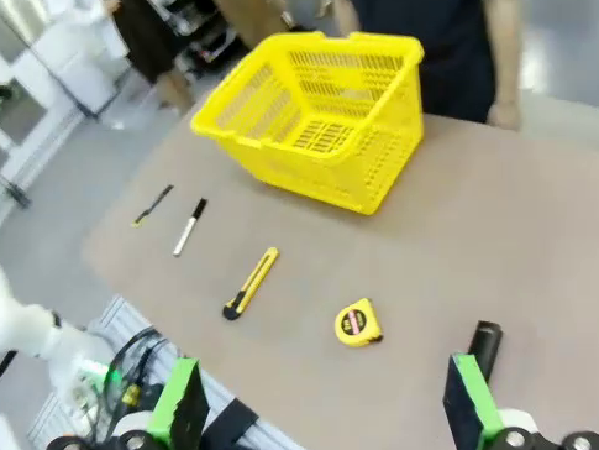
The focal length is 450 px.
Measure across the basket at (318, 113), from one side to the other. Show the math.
Physical size ≈ 27.7 cm
Edge pixels: (287, 190), (335, 39)
Size in pixels = √((335 − 287)² + (190 − 39)²) = 158 px
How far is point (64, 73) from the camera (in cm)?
341.8
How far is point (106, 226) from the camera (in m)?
1.051
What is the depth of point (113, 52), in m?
2.145
